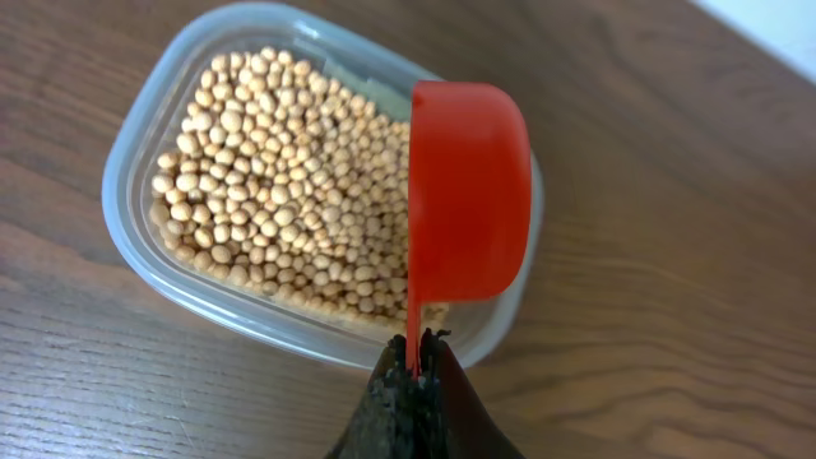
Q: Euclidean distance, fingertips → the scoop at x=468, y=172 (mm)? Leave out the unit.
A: 50
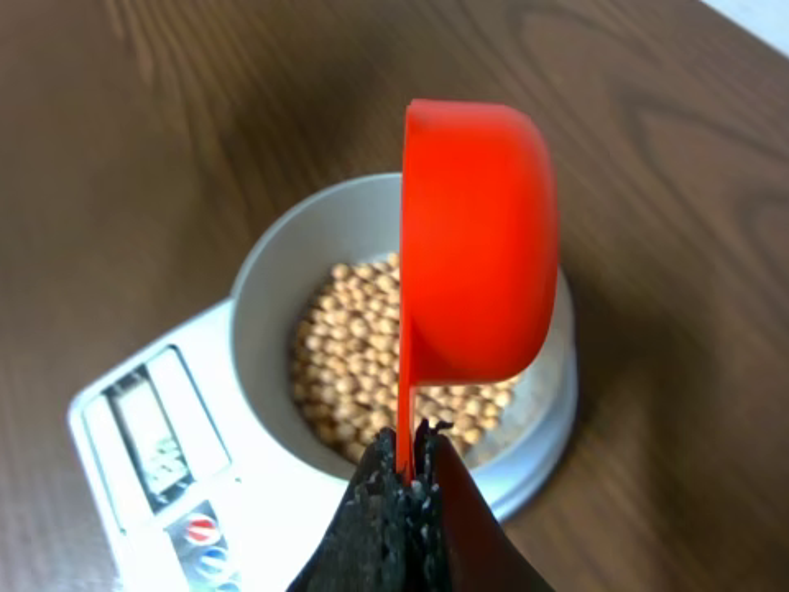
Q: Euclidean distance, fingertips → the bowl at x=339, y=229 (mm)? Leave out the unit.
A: 145
